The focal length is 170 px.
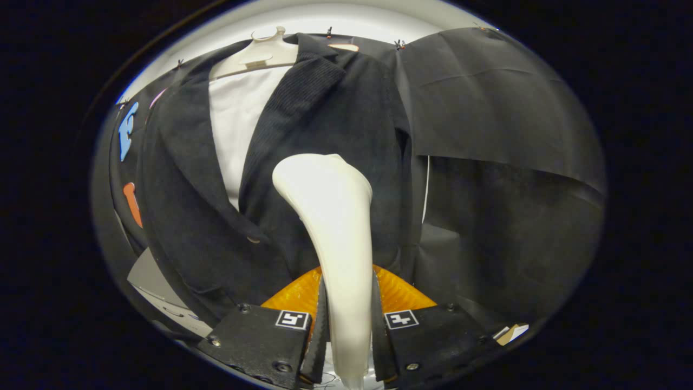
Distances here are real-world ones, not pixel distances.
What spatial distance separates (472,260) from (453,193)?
37.1 cm

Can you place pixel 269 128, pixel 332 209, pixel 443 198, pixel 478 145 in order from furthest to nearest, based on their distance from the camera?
pixel 443 198 → pixel 478 145 → pixel 269 128 → pixel 332 209

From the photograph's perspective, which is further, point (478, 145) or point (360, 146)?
point (478, 145)

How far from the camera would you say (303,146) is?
0.560 ft

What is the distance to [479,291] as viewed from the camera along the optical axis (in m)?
0.534

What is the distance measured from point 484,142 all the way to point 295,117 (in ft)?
1.845

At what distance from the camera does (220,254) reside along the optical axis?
0.147 meters

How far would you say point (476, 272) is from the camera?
22.30 inches

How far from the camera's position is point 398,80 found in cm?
64.0

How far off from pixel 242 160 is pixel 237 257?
12.3cm

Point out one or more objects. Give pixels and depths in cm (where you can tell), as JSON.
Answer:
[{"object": "glossy white plastic garment steamer", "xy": [333, 238], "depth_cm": 11.6}, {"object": "dark corduroy jacket", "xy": [335, 124], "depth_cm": 17.8}, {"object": "pale plastic hanger", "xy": [260, 54]}, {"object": "white shirt", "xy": [233, 124], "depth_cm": 14.1}]

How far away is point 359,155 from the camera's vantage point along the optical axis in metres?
0.192

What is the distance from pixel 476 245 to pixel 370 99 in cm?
74.5

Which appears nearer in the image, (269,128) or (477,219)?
(269,128)

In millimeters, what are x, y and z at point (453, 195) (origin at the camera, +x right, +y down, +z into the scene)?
(433, -9, 651)

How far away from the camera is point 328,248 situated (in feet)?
0.378

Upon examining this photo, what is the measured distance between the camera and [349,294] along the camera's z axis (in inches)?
3.93

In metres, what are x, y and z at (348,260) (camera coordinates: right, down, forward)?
(-0.002, 0.049, 0.112)
